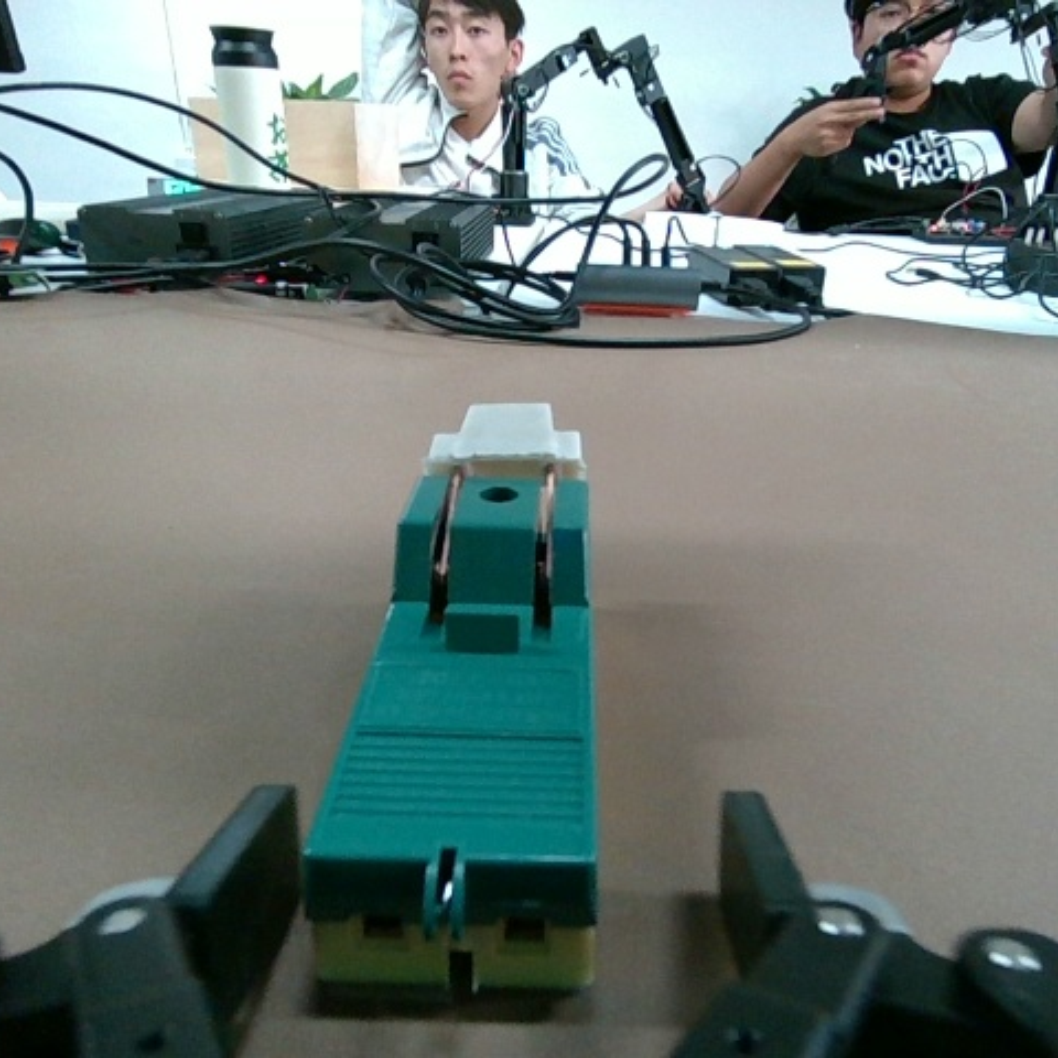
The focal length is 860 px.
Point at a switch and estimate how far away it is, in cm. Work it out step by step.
Location: (457, 761)
Opposite edges: (355, 703), (594, 703)
Size in pixels = 594 - 355 = 239 px
Real size ≈ 4.2 cm
Distance = focal length · real size / size in pixels = 860 · 4.2 / 239 = 15.1 cm
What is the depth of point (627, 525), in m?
0.293
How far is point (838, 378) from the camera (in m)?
0.474
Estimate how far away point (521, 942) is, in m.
0.130
